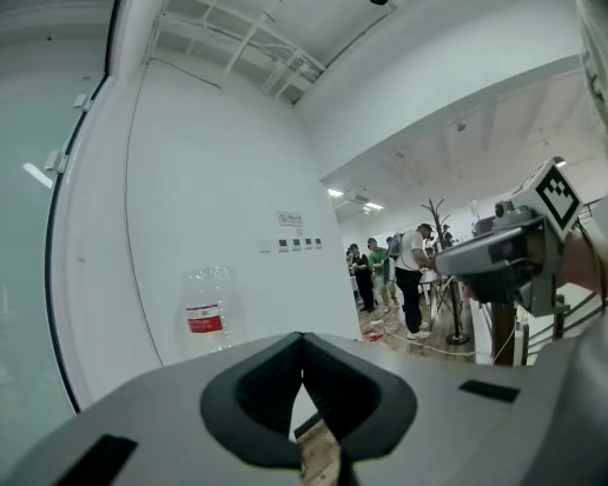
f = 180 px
| straight-line distance pixel [395, 321] to pixel [424, 164] (cm) | 422.8 |
| camera-to-pixel [243, 312] distance (cm) | 72.6 |
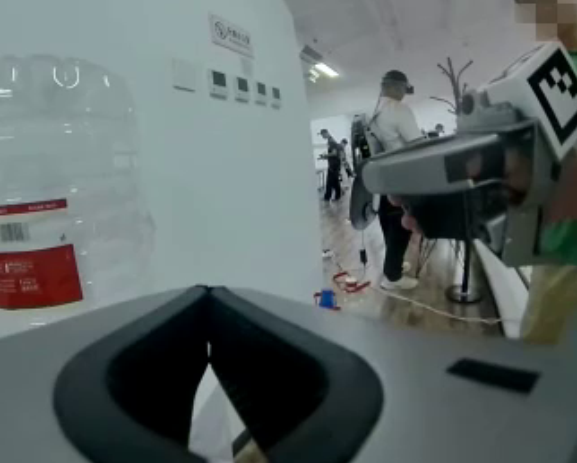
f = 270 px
| straight-line distance pixel [90, 130] to pixel [13, 239] (cm) | 12.8 |
| camera-to-pixel [124, 47] distance (cm) | 45.1 |
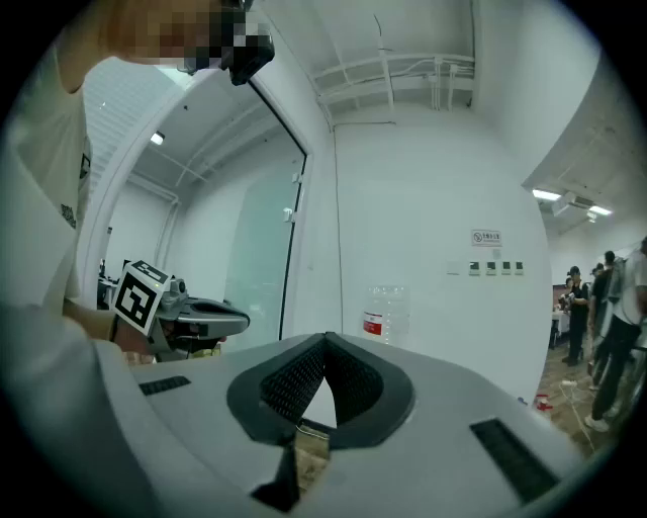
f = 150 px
| straight-line distance pixel [436, 299] to pixel [333, 270] (cm) | 74.0 |
| camera-to-pixel [376, 130] distance (cm) | 126.5 |
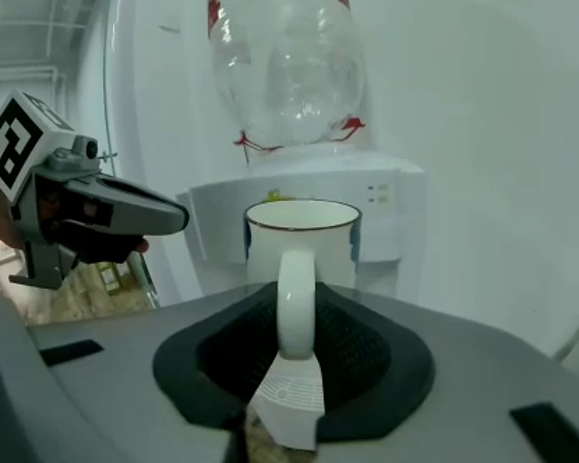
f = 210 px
| straight-line distance pixel [353, 76] to pixel [282, 299] (cm) | 30.1 |
| camera-to-pixel [240, 261] distance (cm) | 26.8 |
